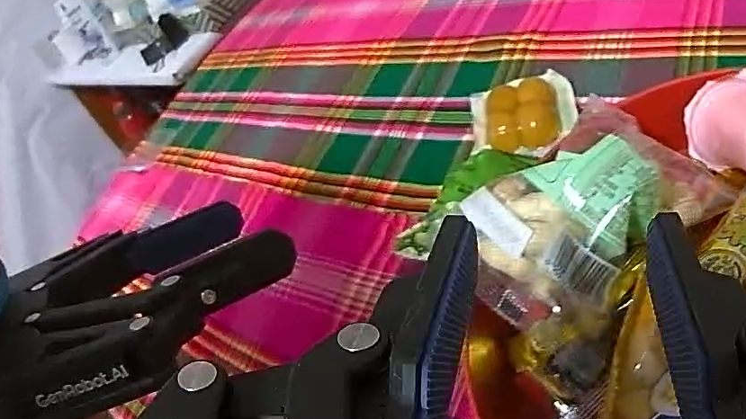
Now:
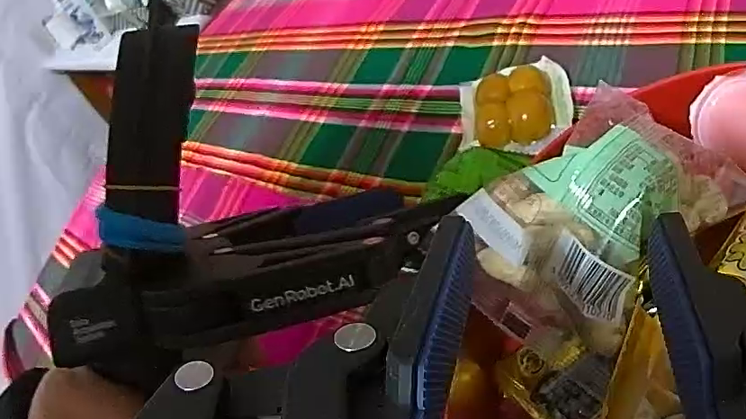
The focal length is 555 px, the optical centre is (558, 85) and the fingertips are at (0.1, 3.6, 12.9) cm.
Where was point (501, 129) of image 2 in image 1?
[511, 135]
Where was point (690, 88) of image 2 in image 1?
[684, 92]
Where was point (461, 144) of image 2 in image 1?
[473, 149]
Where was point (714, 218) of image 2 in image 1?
[692, 219]
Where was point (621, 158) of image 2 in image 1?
[612, 164]
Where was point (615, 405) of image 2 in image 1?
[625, 359]
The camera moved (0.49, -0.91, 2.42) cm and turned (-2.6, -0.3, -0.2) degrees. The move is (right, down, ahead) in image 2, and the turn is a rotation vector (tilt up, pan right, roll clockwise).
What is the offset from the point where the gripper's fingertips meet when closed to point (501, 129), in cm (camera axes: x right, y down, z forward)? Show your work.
Same point in image 1: (511, 135)
Lens distortion: small
Corrected for the turn = (511, 135) rotated by (2.6, 0.3, 0.2) degrees = (514, 110)
Shift in y = 110 - 129 = -19 px
Pixels from centre = 110 - 85 = 25 px
Depth = (focal length × move down - pixels from centre × move ahead) / shift = (555 × (-0.91) - 25 × 2.42) / (-19) = (-505.05 - 60.5) / (-19) = -565.55 / (-19) = 29.8 cm
Right of the camera = (x - centre x) × depth / focal length = (501 - 558) × 29.8 / 555 = -3.1 cm
Down from the camera = (y - centre y) × depth / focal length = (129 - 85) × 29.8 / 555 = 2.4 cm
From the fingertips = (right, down, depth) - fingertips = (-3.1, 2.4, 29.8) - (0.1, 3.6, 12.9) = (-3.2, -1.2, 16.9) cm
Between the fingers? no
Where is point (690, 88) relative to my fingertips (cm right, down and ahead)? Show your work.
Same point in image 1: (684, 92)
Lens distortion: small
Corrected for the turn = (684, 92) rotated by (2.6, 0.3, 0.2) degrees = (687, 67)
Shift in y = 67 - 88 = -21 px
Pixels from centre = 67 - 85 = -18 px
Depth = (focal length × move down - pixels from centre × move ahead) / shift = (555 × (-0.91) - (-18) × 2.42) / (-21) = (-505.05 - (-43.56)) / (-21) = -461.49 / (-21) = 22.0 cm
Right of the camera = (x - centre x) × depth / focal length = (690 - 558) × 22.0 / 555 = 5.2 cm
Down from the camera = (y - centre y) × depth / focal length = (88 - 85) × 22.0 / 555 = 0.1 cm
From the fingertips = (right, down, depth) - fingertips = (5.2, 0.1, 22.0) - (0.1, 3.6, 12.9) = (5.1, -3.5, 9.1) cm
Between the fingers? no
